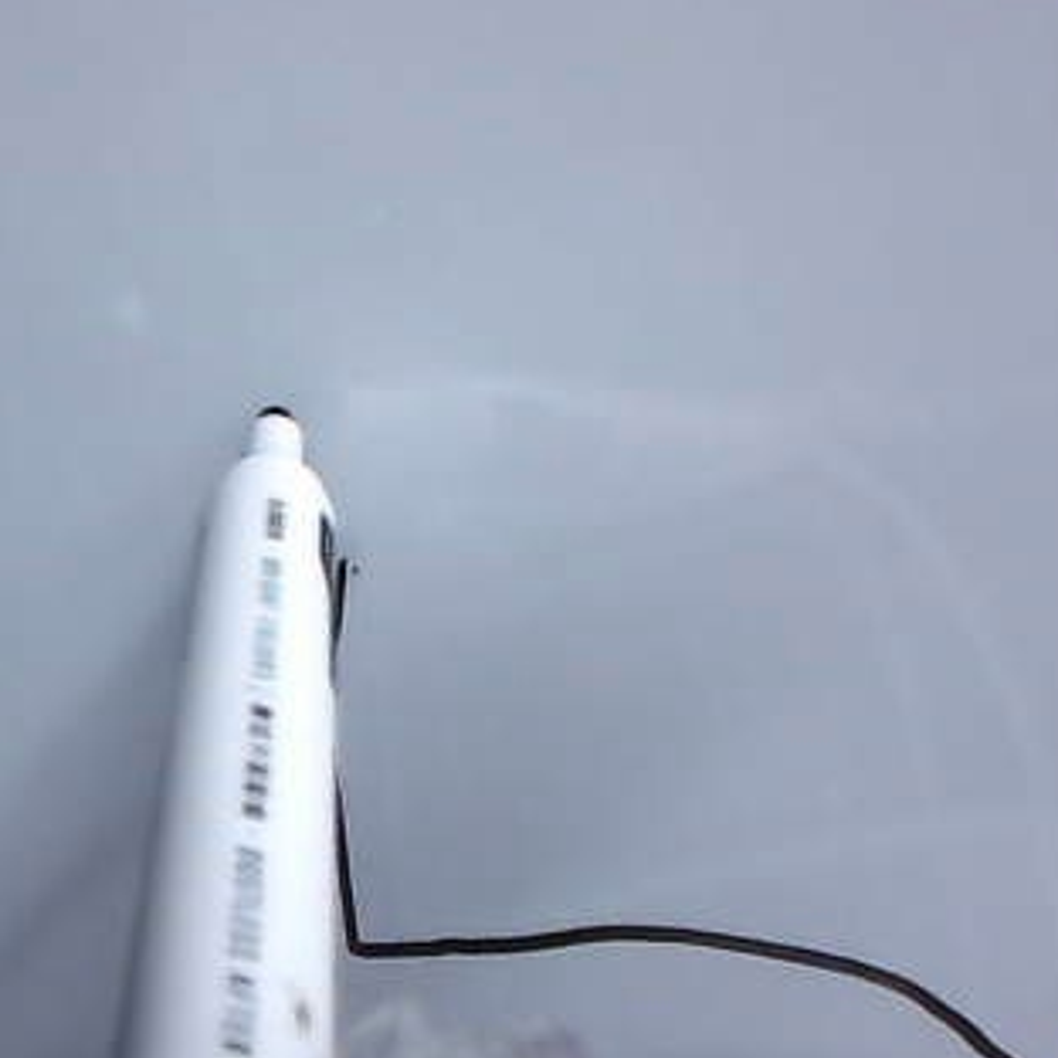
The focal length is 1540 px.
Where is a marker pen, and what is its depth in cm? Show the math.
Pixel: (235, 835)
Opposite edges: (154, 871), (341, 901)
Size in pixels = √((341 − 154)² + (901 − 871)²) = 189 px
Physical size ≈ 1.4 cm
Depth = focal length × physical size ÷ size in pixels = 1540 × 1.4 ÷ 189 = 11.4 cm
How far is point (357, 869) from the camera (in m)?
0.200
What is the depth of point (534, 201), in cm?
18.0
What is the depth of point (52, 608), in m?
0.203
